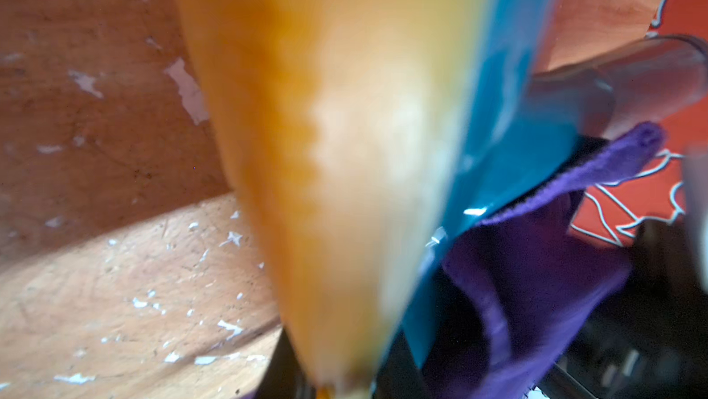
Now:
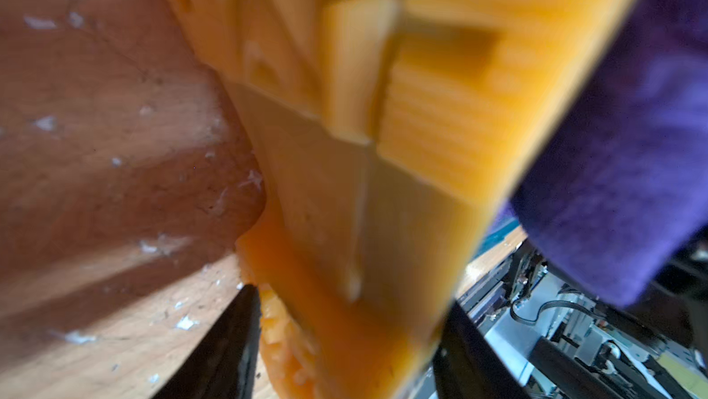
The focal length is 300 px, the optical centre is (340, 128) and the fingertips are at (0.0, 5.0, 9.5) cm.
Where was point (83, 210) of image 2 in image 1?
[84, 282]
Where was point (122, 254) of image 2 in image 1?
[117, 311]
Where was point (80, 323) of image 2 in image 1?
[81, 369]
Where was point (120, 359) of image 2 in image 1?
[115, 391]
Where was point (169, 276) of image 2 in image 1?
[157, 323]
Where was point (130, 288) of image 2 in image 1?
[124, 336]
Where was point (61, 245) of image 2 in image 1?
[66, 310]
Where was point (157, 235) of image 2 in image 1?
[147, 293]
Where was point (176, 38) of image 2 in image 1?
[164, 140]
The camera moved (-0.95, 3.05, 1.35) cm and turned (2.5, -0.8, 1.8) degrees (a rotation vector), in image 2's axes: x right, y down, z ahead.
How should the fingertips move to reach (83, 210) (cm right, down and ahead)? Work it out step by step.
Match in image 1: (84, 282)
Lens distortion: small
Without the rotation = (84, 282) rotated by (-2.5, 0.8, -1.8) degrees = (90, 305)
Shift in y = 305 - 210 = 95 px
Pixels from centre = 305 - 128 = 177 px
Depth = (focal length * move down - pixels from centre * move ahead) / shift = (300 * 3.05 - 177 * 1.35) / 95 = (915 - 238.95) / 95 = 676.05 / 95 = 7.1 cm
Right of the camera = (x - centre x) * depth / focal length = (83 - 340) * 7.1 / 300 = -6.1 cm
Down from the camera = (y - centre y) * depth / focal length = (210 - 128) * 7.1 / 300 = 1.9 cm
From the fingertips = (right, down, depth) - fingertips = (-6.1, 1.9, 7.1) - (0.0, 5.0, 9.5) = (-6.1, -3.1, -2.4) cm
Between the fingers? no
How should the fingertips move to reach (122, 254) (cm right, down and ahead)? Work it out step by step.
Match in image 1: (117, 311)
Lens distortion: small
Without the rotation = (117, 311) rotated by (-2.5, 0.8, -1.8) degrees = (123, 335)
Shift in y = 335 - 254 = 81 px
Pixels from centre = 335 - 128 = 207 px
Depth = (focal length * move down - pixels from centre * move ahead) / shift = (300 * 3.05 - 207 * 1.35) / 81 = (915 - 279.45) / 81 = 635.55 / 81 = 7.8 cm
Right of the camera: about -5.7 cm
Down from the camera: about 3.1 cm
From the fingertips = (right, down, depth) - fingertips = (-5.7, 3.1, 7.8) - (0.0, 5.0, 9.5) = (-5.7, -1.9, -1.7) cm
Between the fingers? no
